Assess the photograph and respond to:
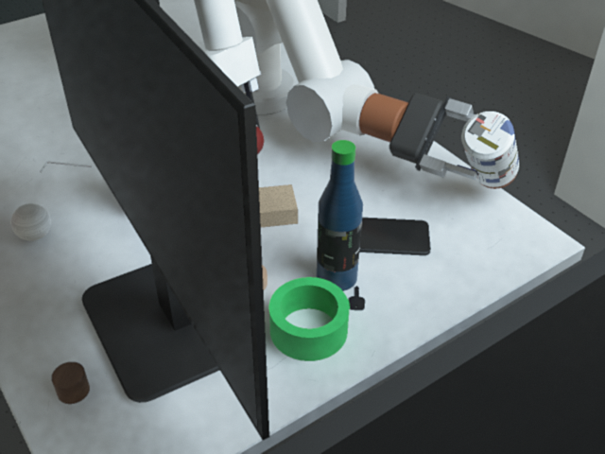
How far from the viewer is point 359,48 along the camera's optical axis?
3.307m

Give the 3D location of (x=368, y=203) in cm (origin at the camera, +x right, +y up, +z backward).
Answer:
(10.6, 3.8, -119.2)

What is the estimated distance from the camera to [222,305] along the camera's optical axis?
0.669m

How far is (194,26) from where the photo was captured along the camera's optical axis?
1.645m

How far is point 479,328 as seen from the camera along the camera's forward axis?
1.876 ft

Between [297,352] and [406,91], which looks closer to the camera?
[297,352]

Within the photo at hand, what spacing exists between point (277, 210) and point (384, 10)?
2702 mm

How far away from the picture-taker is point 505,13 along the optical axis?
136.33 inches

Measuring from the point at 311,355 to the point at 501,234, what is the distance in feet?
1.267

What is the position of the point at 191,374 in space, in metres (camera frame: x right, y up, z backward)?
(-0.140, -0.185, -0.927)

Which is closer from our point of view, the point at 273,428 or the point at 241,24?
the point at 273,428

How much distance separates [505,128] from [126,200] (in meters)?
0.528

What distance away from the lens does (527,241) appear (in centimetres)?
112.8

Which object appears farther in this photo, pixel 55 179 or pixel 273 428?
pixel 55 179

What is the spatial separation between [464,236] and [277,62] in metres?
0.488

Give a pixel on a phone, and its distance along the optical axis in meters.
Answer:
[395,236], 1.122 meters

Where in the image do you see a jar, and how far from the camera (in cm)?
[491, 148], 103.0 cm

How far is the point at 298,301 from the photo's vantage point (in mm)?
1008

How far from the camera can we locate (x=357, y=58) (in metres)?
3.244
